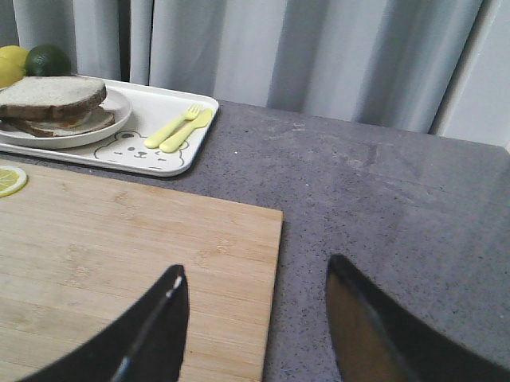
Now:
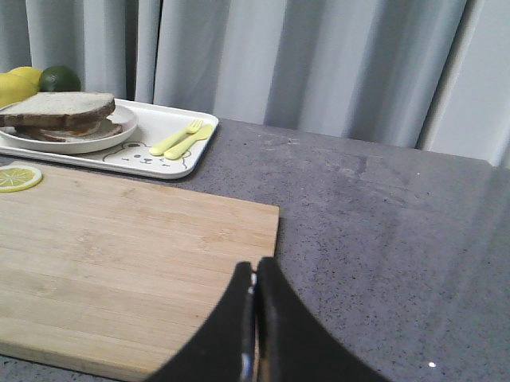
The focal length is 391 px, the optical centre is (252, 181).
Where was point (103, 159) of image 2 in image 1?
[94, 153]
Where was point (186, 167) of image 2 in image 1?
[183, 162]
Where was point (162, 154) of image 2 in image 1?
[158, 147]
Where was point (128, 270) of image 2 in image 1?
[117, 294]
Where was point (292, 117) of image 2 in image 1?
[298, 98]
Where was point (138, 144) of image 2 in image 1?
[132, 134]
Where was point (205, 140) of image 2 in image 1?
[204, 128]
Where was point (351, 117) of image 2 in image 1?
[360, 99]
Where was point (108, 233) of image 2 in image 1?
[97, 248]
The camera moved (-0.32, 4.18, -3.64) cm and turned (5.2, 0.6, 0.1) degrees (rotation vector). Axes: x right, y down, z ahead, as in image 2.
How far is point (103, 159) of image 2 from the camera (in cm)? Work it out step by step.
Same point in image 1: (94, 153)
Lens distortion: small
Corrected for the turn = (94, 153) rotated by (-5.2, -0.6, -0.1) degrees = (90, 189)
Disparity in y = 189 - 159 = 30 px
Pixels from centre = 189 - 181 = 8 px
Depth = (focal length * move down - pixels from centre * move ahead) / disparity = (391 * 4.18 - 8 * (-3.64)) / 30 = (1634.38 - (-29.12)) / 30 = 1663.5 / 30 = 55.5 cm
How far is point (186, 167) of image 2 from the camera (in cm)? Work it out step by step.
Same point in image 1: (183, 162)
Lens distortion: small
Corrected for the turn = (183, 162) rotated by (-5.2, -0.6, -0.1) degrees = (179, 198)
Disparity in y = 198 - 167 = 31 px
Pixels from centre = 198 - 181 = 17 px
Depth = (focal length * move down - pixels from centre * move ahead) / disparity = (391 * 4.18 - 17 * (-3.64)) / 31 = (1634.38 - (-61.88)) / 31 = 1696.26 / 31 = 54.7 cm
